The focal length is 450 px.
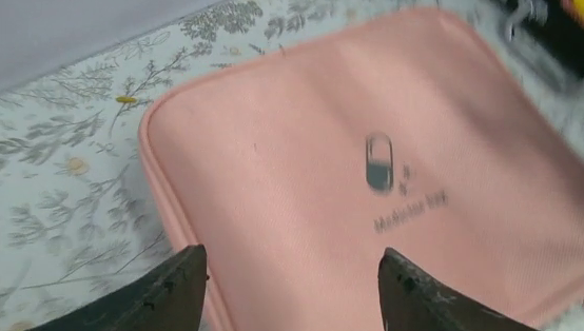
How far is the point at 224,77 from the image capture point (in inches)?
11.78

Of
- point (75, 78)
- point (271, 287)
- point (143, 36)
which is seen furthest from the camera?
point (143, 36)

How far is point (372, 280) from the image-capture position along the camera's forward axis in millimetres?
239

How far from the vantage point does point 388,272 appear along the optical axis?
12.6 centimetres

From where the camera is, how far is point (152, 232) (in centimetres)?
33.9

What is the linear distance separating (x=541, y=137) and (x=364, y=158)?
0.119 m

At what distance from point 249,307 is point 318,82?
156mm

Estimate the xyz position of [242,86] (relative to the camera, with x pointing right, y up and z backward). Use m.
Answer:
(-0.032, 0.050, -0.297)

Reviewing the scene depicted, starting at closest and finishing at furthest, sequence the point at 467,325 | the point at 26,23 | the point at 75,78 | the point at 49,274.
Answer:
1. the point at 467,325
2. the point at 49,274
3. the point at 26,23
4. the point at 75,78

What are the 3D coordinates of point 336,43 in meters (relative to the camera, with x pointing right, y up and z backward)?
(0.031, 0.085, -0.325)

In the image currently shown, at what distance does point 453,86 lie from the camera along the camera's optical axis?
1.029ft

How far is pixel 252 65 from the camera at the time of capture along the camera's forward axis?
1.008 feet

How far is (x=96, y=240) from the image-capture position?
0.331 metres

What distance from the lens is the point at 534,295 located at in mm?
245

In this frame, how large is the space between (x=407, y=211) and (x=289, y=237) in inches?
2.86

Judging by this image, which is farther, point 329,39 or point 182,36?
point 182,36

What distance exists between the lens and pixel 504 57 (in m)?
0.458

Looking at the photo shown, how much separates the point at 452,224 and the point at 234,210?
0.128m

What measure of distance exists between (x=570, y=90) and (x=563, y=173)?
0.699 ft

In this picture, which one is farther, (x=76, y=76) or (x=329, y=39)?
(x=76, y=76)

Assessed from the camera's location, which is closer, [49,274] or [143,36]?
[49,274]

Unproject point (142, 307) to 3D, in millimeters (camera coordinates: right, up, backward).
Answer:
(-30, -29, -89)

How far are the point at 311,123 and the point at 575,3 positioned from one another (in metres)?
0.350
